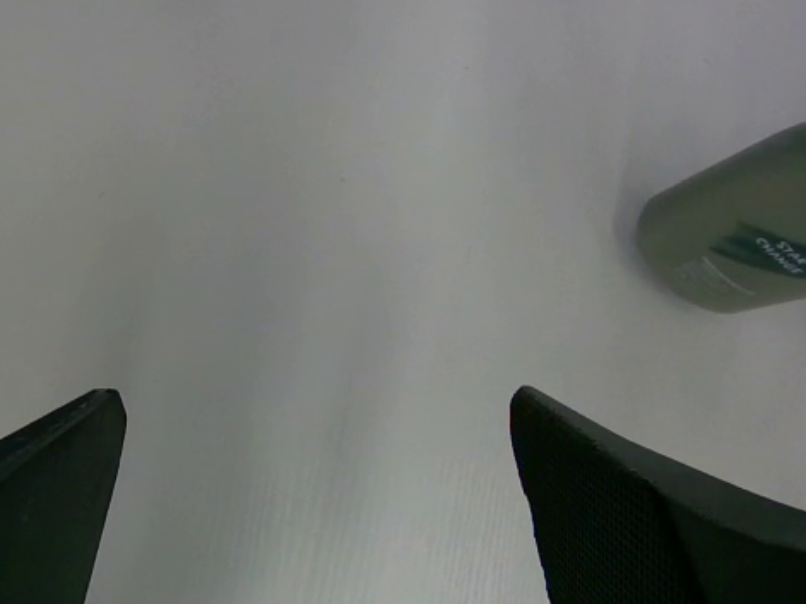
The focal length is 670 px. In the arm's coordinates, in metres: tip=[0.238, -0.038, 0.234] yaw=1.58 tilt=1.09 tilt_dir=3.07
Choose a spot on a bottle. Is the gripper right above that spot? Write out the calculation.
Bottle: pixel (748, 236)
Going straight down, the gripper lands at: (253, 437)
Gap right in the image ≈ 0.225 m
Gap up in the image ≈ 0.090 m
Image right, in the arm's axes = (cos(yaw), sin(yaw)) = (cos(1.58), sin(1.58)) = (-0.009, 1.000)
Image up, in the arm's axes = (-sin(yaw), cos(yaw)) = (-1.000, -0.009)
Move = gap right * image right + gap up * image up = 0.225 * (-0.009, 1.000) + 0.090 * (-1.000, -0.009) = (-0.092, 0.224) m
Target = tip + move = (0.238, -0.038) + (-0.092, 0.224) = (0.146, 0.186) m
Distance to move = sqrt((-0.092)^2 + 0.224^2) = 0.242 m
Lined up (within 0.02 m)? 0.242 >= 0.02, so no
